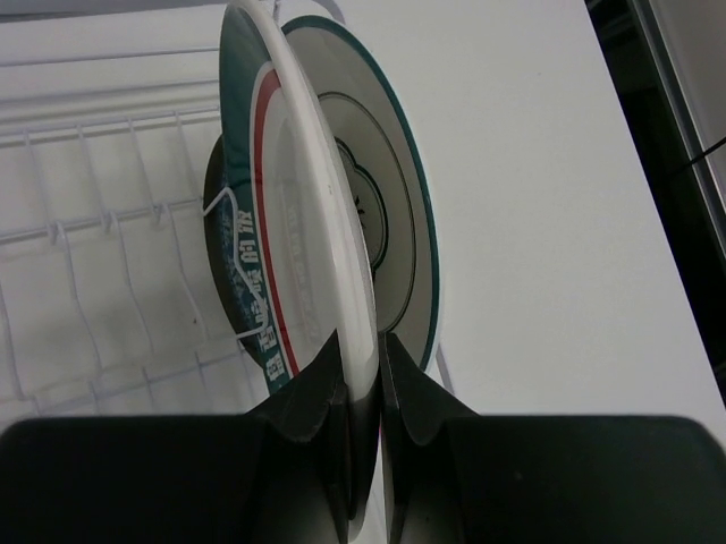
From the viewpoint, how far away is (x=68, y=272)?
0.29 metres

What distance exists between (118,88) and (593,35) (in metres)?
0.47

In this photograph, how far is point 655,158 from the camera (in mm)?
665

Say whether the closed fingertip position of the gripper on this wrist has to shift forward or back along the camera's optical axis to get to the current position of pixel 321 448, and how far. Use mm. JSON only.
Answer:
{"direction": "back", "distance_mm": 87}

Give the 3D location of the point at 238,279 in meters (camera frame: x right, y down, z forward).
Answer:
(-0.078, 0.001, 0.262)

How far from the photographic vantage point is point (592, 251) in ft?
1.45

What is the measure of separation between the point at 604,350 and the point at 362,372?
0.40 m

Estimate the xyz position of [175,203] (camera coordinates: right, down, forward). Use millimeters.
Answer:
(-141, -53, 319)

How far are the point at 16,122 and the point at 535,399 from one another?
45.0cm

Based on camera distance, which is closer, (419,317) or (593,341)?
(419,317)

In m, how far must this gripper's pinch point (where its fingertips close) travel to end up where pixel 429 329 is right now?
0.03

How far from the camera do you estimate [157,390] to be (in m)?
0.30

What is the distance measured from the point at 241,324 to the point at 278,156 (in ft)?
0.43

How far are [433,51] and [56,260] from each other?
0.35m

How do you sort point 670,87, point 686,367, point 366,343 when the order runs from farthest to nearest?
point 670,87, point 686,367, point 366,343

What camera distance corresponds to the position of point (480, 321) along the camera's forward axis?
38.9cm

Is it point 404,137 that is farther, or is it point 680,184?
point 680,184

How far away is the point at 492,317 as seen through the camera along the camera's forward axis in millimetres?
393

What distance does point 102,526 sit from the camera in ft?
0.10

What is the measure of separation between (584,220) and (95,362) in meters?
0.44

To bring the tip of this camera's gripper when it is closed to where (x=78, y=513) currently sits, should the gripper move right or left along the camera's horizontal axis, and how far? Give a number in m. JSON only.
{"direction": "left", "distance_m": 0.017}

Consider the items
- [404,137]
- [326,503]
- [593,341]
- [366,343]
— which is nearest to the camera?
[326,503]

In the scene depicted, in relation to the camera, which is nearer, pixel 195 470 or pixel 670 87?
pixel 195 470

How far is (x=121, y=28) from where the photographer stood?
323mm

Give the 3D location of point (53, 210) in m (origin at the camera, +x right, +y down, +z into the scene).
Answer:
(-0.212, -0.045, 0.294)

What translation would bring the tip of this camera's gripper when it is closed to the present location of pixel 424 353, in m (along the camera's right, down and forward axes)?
(0.023, 0.008, 0.024)

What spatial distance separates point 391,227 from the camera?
0.20 metres
